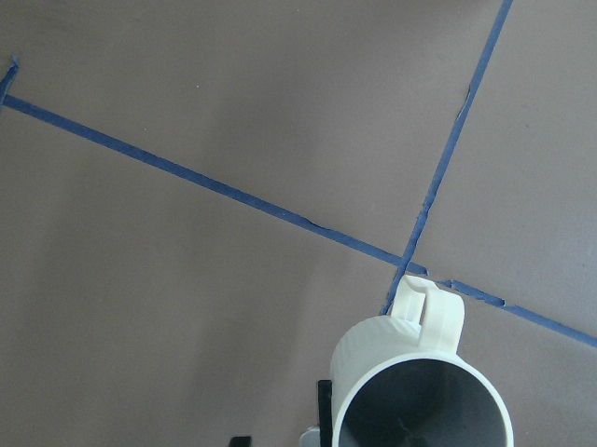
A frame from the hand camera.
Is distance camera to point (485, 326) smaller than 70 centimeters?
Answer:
Yes
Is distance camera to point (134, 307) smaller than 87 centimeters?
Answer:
Yes
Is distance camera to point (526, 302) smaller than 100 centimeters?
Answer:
Yes
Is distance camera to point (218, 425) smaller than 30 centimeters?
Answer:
No
